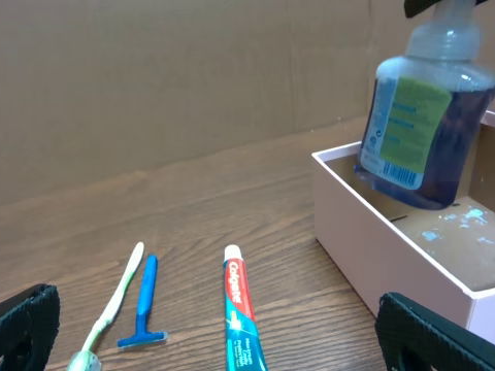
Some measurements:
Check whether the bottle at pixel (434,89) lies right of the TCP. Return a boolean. True
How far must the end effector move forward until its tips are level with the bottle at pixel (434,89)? 15.6 cm.
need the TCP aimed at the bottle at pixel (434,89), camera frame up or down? Up.
